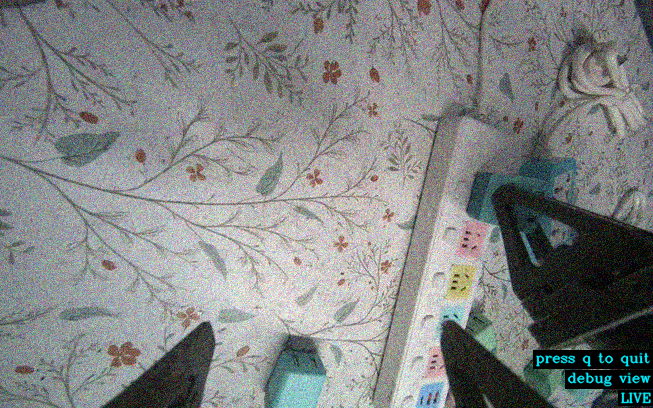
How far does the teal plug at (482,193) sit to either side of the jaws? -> Right: 14.2cm
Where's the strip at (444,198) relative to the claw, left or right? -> Right
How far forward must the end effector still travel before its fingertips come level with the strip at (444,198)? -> 12.4cm
